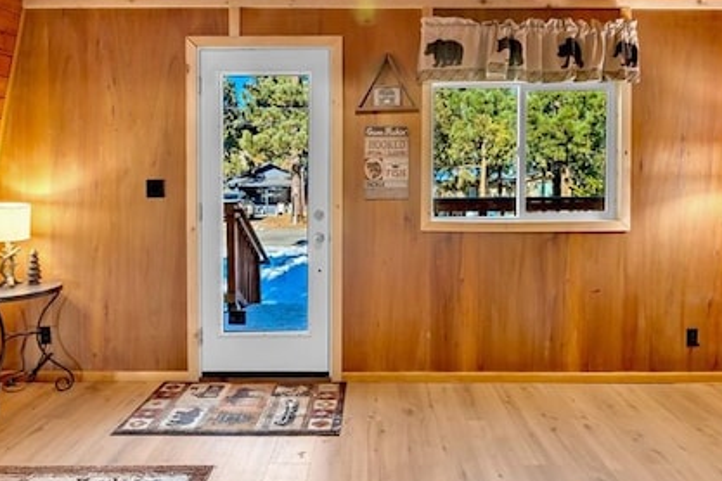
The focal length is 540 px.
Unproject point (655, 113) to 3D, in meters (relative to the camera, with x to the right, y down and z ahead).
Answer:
(1.93, -0.84, 3.36)

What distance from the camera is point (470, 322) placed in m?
3.55

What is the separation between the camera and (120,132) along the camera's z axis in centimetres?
362

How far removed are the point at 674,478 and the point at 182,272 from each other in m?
2.99

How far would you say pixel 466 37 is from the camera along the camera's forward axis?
3280 mm

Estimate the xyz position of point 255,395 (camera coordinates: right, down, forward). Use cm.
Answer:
(-63, 94, 343)

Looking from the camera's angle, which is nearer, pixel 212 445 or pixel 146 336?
pixel 212 445

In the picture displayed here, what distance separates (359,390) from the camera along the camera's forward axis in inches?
137

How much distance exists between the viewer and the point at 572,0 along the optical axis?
130 inches

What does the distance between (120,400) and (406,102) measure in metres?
2.50

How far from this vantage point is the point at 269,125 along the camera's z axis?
3550 mm

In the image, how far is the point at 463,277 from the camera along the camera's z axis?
3.53 m

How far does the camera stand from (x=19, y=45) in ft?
11.7

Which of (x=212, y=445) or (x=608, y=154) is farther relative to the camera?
(x=608, y=154)

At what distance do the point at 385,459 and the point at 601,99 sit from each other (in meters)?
2.60

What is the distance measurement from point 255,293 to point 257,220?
0.48m

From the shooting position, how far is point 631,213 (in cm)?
342

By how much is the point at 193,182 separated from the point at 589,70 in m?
2.62

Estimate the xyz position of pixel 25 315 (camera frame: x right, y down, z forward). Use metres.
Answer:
(-2.16, 0.48, 3.76)

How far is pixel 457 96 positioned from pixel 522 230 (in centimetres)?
98

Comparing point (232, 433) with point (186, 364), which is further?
point (186, 364)
